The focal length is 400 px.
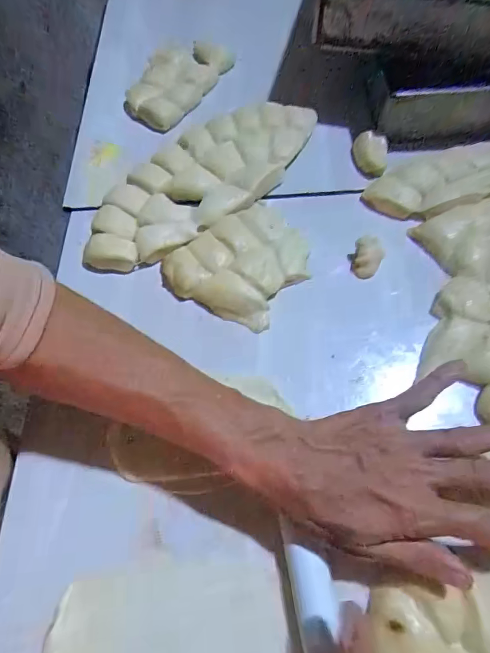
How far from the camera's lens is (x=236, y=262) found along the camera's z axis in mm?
362

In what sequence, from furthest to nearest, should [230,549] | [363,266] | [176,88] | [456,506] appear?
[176,88], [363,266], [230,549], [456,506]

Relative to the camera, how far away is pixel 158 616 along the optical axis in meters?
0.26

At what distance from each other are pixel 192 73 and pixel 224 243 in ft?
0.88

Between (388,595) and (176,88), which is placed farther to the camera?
(176,88)

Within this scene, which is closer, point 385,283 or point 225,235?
point 225,235

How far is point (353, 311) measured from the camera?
0.47m

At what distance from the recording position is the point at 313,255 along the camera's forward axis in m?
0.44

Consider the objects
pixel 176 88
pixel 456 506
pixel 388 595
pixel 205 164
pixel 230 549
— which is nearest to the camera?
pixel 456 506

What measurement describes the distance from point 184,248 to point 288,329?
0.19 metres

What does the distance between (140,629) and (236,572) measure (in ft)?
0.23

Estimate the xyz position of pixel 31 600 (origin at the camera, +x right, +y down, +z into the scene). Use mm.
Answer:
(-140, 179, 260)

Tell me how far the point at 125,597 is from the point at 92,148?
438 mm

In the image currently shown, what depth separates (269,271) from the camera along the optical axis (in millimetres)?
356

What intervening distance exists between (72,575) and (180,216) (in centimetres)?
31.1

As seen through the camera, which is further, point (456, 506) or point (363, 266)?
point (363, 266)

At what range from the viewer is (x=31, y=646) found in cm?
25.0

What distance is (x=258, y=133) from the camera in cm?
42.0

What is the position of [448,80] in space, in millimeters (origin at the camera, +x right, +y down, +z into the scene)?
(195, -236, 381)

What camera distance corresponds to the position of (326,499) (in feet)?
0.75

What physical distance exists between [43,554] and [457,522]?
0.27m

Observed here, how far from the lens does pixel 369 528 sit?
22.1 centimetres

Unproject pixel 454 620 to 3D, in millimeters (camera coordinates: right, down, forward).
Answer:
(125, 176, 237)
